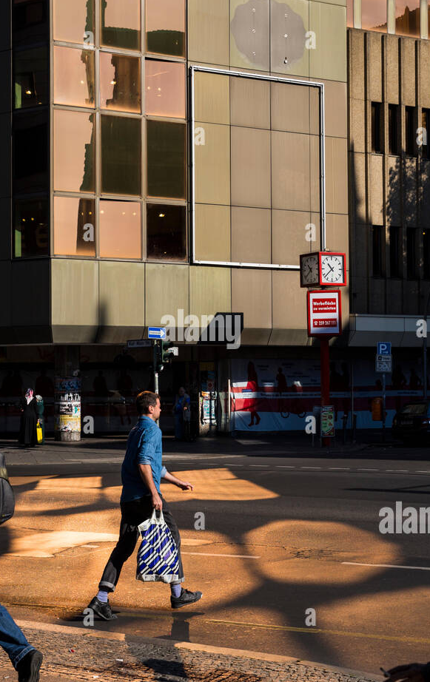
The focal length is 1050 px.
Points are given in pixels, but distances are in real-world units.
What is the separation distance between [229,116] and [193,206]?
3487 millimetres

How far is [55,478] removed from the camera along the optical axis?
20.0 m

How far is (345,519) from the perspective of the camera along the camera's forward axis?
14.0 metres

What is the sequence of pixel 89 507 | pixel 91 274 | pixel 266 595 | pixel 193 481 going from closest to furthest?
pixel 266 595, pixel 89 507, pixel 193 481, pixel 91 274

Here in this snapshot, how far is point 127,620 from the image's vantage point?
846 centimetres

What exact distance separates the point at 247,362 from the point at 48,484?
20.1 m

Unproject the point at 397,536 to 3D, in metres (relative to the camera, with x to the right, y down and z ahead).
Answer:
(2.19, 2.35, 12.51)

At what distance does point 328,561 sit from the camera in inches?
432

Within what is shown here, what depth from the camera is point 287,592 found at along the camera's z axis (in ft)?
31.0

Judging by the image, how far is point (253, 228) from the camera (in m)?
36.6

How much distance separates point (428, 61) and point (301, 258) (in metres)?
13.7

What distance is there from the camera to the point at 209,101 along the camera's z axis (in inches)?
1414

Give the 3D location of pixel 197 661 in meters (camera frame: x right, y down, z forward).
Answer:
(-0.11, 2.05, 6.65)

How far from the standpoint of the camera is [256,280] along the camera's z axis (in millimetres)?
36641

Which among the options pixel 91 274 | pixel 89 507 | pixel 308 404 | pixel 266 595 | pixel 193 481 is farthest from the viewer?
pixel 308 404

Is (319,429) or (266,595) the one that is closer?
(266,595)

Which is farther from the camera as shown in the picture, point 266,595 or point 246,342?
point 246,342

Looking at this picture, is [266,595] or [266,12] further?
[266,12]

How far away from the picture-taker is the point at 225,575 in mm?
10274

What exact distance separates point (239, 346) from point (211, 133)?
24.2 ft

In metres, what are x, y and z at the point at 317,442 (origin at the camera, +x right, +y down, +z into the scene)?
(3.34, 3.33, 34.20)

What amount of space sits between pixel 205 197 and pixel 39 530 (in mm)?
23666

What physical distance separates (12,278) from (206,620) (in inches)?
1034
